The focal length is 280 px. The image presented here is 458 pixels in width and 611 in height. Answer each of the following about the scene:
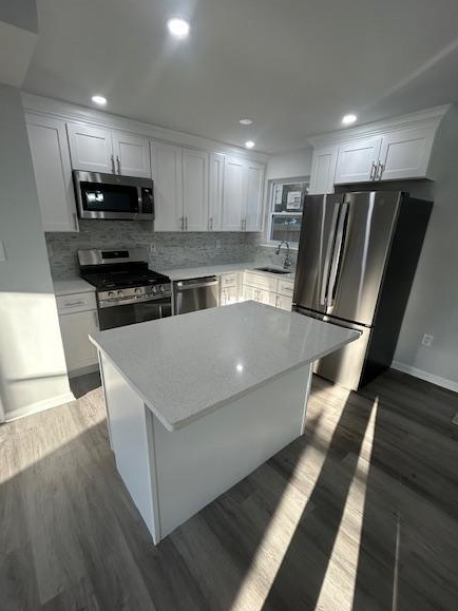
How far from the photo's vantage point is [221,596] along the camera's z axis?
116 cm

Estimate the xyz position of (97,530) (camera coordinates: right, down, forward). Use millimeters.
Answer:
(-686, 1175, 1383)

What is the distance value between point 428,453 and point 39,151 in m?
4.00

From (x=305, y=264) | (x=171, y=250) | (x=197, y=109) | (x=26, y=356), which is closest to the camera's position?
(x=26, y=356)

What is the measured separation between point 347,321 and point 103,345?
225 cm

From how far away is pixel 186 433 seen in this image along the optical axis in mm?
1301

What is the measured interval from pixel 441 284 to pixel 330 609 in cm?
286

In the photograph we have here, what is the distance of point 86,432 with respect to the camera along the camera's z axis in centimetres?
206

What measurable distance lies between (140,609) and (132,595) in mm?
66

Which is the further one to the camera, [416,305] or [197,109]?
[416,305]

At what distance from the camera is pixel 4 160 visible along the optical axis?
5.93 feet

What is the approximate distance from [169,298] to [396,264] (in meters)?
2.34

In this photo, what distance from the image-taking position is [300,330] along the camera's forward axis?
1.73 m

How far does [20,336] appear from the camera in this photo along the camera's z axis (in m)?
2.08

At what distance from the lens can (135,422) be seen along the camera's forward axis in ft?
4.16

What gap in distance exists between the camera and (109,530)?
139cm

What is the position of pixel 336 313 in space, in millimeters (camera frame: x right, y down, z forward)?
(1080, 93, 2826)

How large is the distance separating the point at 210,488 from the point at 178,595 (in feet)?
1.49

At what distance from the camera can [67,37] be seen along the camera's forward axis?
160cm

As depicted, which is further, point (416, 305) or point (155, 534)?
point (416, 305)

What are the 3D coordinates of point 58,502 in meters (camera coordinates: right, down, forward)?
(-0.98, 1.13, 1.52)

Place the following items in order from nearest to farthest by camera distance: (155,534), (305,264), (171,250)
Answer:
(155,534), (305,264), (171,250)
